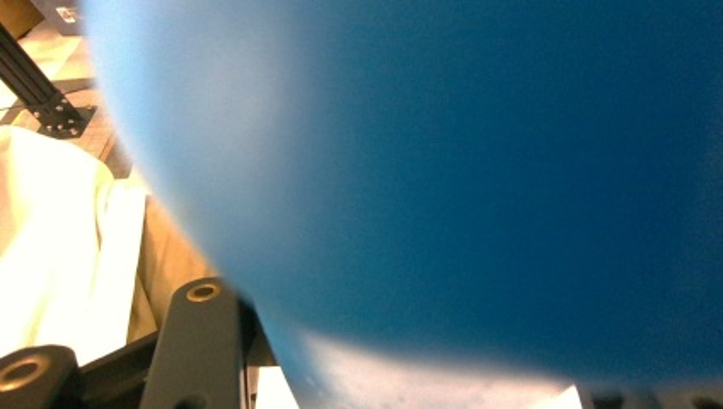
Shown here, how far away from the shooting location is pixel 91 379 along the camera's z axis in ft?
0.23

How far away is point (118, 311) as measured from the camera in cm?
28.3

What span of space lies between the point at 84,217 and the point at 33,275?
0.06 meters

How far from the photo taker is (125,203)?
1.104 ft

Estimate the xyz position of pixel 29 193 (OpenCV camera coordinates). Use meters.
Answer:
(-0.284, -0.009, 0.315)

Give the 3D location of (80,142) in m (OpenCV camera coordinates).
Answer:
(-1.019, -0.224, 1.338)

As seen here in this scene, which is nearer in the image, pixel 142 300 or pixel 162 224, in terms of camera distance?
pixel 142 300

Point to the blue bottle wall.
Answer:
(444, 171)

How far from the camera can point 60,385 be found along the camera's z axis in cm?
6.2

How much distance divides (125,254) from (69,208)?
0.07 meters

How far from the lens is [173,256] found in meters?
0.34

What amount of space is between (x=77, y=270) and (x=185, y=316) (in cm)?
28.6

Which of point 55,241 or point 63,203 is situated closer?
point 55,241

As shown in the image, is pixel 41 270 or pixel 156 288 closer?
pixel 41 270

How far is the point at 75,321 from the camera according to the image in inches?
10.58

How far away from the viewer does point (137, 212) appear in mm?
334

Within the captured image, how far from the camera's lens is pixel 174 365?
63mm
